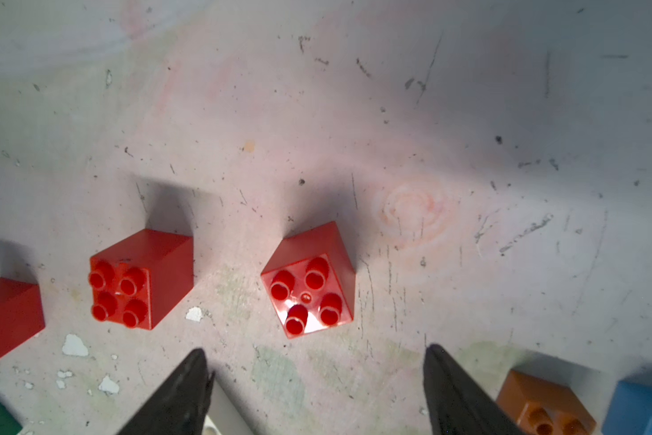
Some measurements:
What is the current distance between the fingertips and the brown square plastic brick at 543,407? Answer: About 13.3 cm straight-line.
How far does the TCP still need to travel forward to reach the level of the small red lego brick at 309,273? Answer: 3.7 cm or so.
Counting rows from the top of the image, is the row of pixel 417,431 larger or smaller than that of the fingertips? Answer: The row number is larger for pixel 417,431.
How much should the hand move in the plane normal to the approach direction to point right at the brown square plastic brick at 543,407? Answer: Move 11.3 cm right and 6.7 cm down.
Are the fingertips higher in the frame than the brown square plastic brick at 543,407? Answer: Yes.
